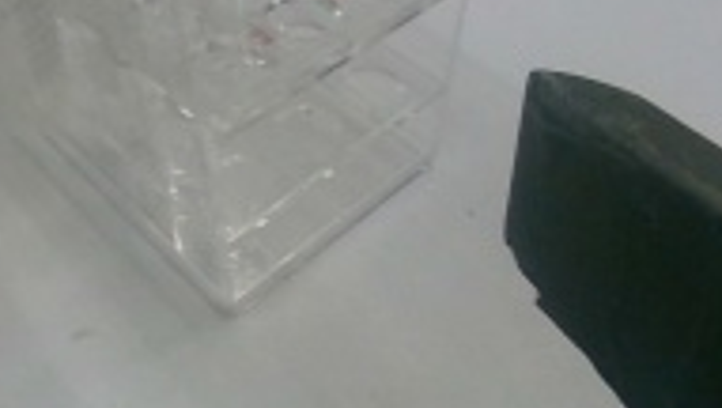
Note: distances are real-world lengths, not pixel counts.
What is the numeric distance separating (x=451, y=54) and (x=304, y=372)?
0.13 m

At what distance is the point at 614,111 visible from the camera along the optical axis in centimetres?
9.4

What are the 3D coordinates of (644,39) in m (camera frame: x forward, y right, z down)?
(0.294, 0.092, -0.056)

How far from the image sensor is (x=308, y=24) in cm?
18.4

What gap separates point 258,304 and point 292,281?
0.038 feet

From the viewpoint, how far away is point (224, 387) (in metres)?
0.20

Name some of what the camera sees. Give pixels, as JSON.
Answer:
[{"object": "clear rack", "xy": [281, 119]}]

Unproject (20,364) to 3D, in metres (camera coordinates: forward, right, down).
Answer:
(0.202, -0.087, 0.042)

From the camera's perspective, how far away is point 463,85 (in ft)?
0.90

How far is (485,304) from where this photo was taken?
22.6 centimetres

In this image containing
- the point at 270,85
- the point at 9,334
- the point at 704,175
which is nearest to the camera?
the point at 704,175

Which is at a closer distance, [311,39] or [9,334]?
[311,39]

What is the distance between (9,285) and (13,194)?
32mm

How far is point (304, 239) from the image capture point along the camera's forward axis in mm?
228

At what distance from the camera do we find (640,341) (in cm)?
8.8

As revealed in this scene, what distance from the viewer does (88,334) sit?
209mm

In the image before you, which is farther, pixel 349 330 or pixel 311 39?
pixel 349 330

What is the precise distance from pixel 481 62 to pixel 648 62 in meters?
0.05
